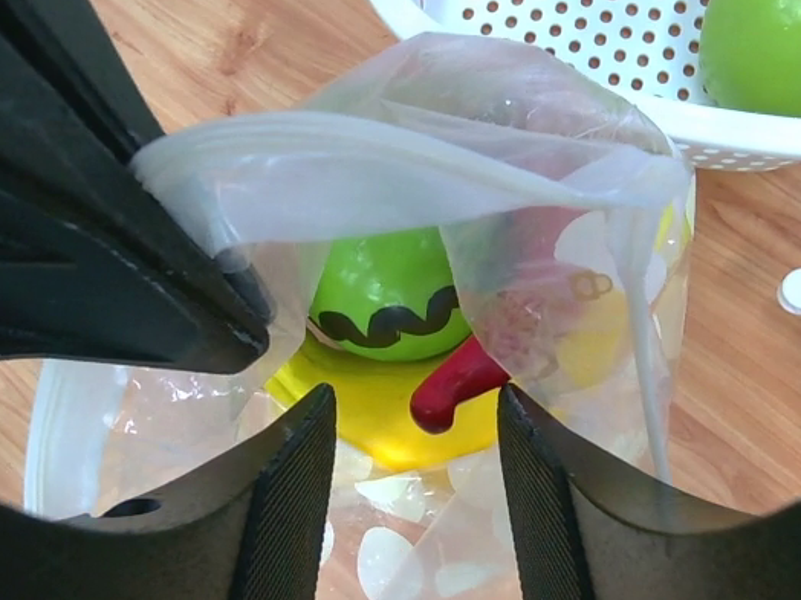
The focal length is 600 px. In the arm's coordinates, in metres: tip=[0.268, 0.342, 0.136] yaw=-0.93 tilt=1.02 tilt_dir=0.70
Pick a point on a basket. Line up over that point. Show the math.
Basket: pixel (622, 22)
Spot straight below the gripper: (444, 411)
Offset right in the image: about 0.085 m
Offset up in the image: about 0.180 m
Image right, in the arm's axes = (cos(yaw), sin(yaw)) = (cos(-0.93), sin(-0.93)) = (0.598, -0.802)
Image up, in the arm's axes = (-sin(yaw), cos(yaw)) = (0.802, 0.598)
Move = offset right * image right + offset up * image up = 0.085 * (0.598, -0.802) + 0.180 * (0.802, 0.598) = (0.195, 0.039) m
Target = tip + move = (0.268, 0.342) + (0.195, 0.039) = (0.463, 0.381) m
Distance to move = sqrt(0.195^2 + 0.039^2) = 0.199 m
Lined up already (within 0.02 m)? 0.199 >= 0.02, so no
